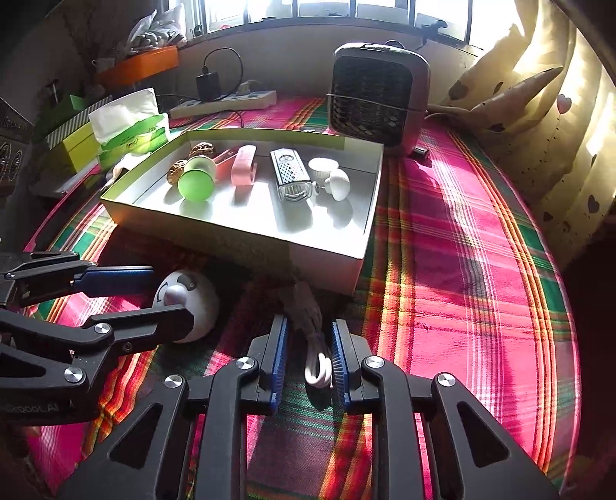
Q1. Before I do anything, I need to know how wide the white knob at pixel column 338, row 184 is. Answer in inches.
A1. About 0.8 inches

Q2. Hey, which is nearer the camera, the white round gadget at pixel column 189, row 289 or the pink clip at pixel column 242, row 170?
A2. The white round gadget

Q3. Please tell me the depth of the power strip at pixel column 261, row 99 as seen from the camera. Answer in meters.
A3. About 0.378 meters

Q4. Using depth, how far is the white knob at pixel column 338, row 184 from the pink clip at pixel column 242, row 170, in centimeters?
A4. About 8.5 centimeters

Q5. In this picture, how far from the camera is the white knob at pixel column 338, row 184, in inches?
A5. About 7.0 inches

